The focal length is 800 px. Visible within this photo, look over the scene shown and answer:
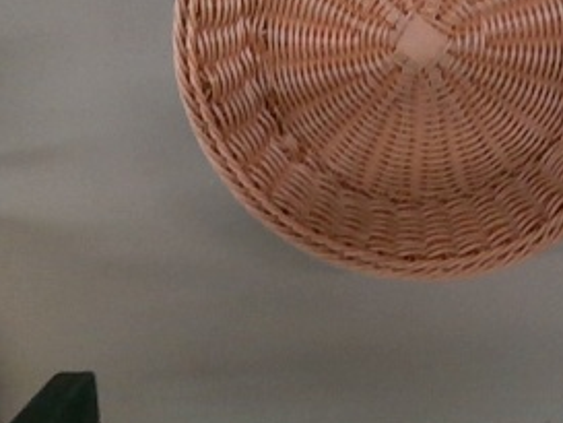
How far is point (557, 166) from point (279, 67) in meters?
0.194

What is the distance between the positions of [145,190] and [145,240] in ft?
0.125

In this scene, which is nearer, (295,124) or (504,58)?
(504,58)

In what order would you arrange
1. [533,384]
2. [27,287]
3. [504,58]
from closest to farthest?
[504,58], [533,384], [27,287]

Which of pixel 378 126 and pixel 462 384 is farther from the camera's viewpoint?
pixel 462 384

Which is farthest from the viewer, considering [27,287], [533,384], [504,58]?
[27,287]

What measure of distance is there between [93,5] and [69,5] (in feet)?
0.057

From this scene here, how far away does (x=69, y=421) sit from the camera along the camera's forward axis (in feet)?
0.478

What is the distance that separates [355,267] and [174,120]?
16.4 cm

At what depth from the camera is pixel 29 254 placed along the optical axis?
0.626 m

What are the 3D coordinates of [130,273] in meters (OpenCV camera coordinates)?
(-0.107, 0.044, 0.615)

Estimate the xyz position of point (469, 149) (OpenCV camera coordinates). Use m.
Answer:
(0.125, -0.041, 0.519)

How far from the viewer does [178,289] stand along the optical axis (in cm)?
61.2

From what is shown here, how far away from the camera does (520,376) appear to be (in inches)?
22.94

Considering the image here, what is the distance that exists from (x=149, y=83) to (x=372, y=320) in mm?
231

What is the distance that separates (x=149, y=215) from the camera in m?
0.596

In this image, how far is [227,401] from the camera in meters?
0.637

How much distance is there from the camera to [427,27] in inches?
19.64

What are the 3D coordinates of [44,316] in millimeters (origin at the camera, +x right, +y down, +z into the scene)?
(-174, 77, 642)

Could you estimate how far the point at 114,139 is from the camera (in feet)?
1.906

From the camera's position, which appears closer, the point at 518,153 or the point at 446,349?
the point at 518,153

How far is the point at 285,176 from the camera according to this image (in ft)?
1.761

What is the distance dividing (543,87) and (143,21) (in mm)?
270
